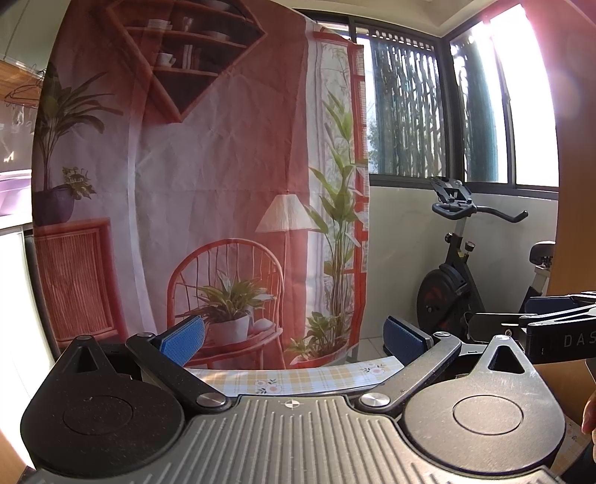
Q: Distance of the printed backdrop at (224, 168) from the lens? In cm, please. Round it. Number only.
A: 74
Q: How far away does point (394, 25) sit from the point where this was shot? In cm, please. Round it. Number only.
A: 135
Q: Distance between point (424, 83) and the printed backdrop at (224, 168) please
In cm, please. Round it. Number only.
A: 173
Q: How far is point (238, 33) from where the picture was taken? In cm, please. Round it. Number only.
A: 67
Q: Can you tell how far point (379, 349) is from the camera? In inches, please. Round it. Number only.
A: 63
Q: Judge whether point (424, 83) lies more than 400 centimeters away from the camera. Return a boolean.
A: false
